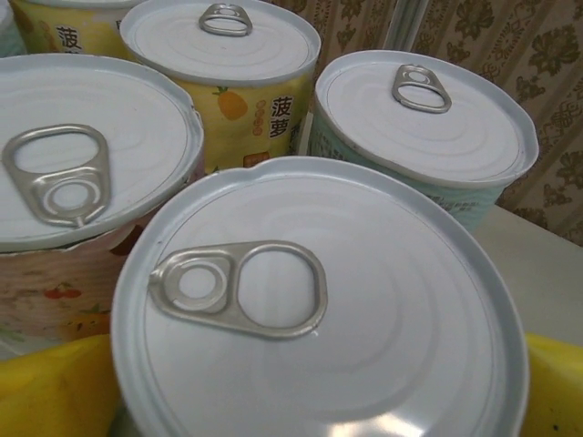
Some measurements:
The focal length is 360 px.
Scanning this image right to left, as in Arabic, would you reach the yellow pineapple can near column 53, row 26 after or before the centre?
a) after b) before
-> a
Leaving out the nearer of the pink-labelled can near column 102, row 137 and the yellow pineapple can near column 53, row 26 to the camera, is the yellow pineapple can near column 53, row 26 the one left?
a) yes b) no
-> a
If the gripper traveled in a straight line from the camera to each object, which trip would be shorter, the yellow pineapple can near column 53, row 26 or the pink-labelled can near column 102, row 137?
a) the pink-labelled can b) the yellow pineapple can
-> a
